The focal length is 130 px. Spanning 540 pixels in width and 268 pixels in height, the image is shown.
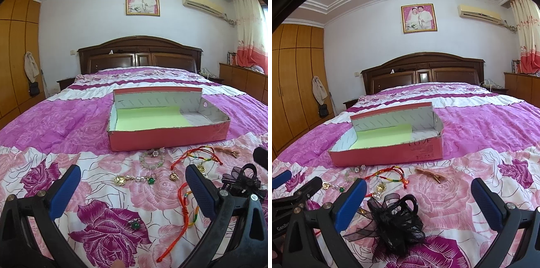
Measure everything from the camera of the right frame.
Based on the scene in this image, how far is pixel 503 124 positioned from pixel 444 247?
41.6 cm

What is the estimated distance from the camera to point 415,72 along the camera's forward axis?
1.791m

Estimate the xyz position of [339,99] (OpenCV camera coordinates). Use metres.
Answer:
(-1.333, -0.709, 2.231)

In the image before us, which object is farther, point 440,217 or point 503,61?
point 503,61

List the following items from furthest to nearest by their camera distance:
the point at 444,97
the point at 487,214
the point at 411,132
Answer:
1. the point at 444,97
2. the point at 411,132
3. the point at 487,214

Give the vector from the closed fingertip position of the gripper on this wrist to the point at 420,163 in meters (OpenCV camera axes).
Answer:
(0.014, 0.013, 0.119)

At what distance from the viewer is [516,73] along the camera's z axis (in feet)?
4.045

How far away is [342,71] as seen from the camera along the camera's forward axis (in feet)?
6.484

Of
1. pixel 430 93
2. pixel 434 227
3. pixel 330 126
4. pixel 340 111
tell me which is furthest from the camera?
pixel 340 111

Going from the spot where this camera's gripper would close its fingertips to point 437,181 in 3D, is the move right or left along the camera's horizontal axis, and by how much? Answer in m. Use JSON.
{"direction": "right", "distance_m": 0.037}

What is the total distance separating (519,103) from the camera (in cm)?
54.4

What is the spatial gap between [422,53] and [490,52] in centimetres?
120.3

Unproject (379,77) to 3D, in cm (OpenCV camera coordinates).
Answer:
(-45.0, -92.0, 190.0)

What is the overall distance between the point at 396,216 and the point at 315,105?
2452mm

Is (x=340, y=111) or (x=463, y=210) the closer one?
(x=463, y=210)

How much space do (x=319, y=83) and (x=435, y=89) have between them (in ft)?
6.777

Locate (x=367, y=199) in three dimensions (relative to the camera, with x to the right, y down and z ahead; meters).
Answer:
(-0.066, 0.106, 0.181)

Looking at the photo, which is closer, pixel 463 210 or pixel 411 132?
pixel 463 210

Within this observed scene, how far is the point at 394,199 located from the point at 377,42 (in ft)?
7.595

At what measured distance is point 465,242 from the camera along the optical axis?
8.7 centimetres

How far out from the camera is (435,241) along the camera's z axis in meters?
0.100

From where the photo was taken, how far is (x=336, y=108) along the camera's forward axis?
2.324 m

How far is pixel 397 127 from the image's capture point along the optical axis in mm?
397

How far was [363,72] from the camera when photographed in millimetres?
1938

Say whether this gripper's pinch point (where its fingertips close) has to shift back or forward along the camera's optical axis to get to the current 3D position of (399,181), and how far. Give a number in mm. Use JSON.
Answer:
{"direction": "forward", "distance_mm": 83}

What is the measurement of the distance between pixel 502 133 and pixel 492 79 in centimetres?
206.6

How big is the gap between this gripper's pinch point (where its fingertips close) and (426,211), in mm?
59
